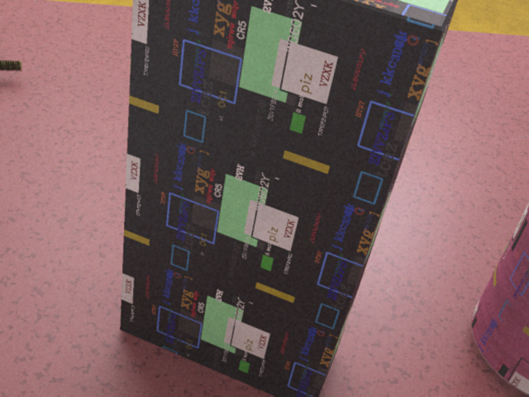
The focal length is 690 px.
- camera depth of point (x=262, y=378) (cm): 30.2
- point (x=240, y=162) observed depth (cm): 24.1
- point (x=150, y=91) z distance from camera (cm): 23.9
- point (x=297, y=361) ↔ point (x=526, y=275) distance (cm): 10.9
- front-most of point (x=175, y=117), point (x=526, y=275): point (x=175, y=117)
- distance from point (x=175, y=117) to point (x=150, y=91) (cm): 1.2
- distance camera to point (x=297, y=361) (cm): 28.8
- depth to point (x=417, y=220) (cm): 42.3
